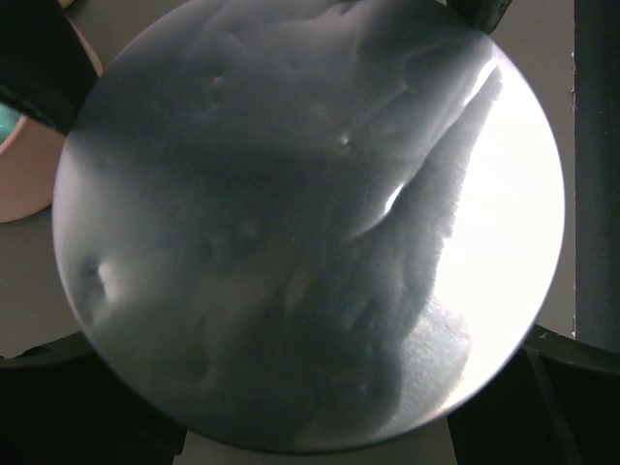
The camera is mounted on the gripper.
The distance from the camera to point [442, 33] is 6.8 centimeters.
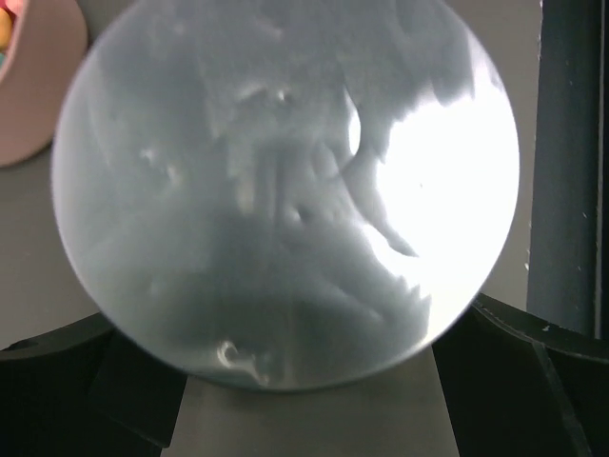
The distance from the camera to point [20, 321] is 15.9 centimeters.
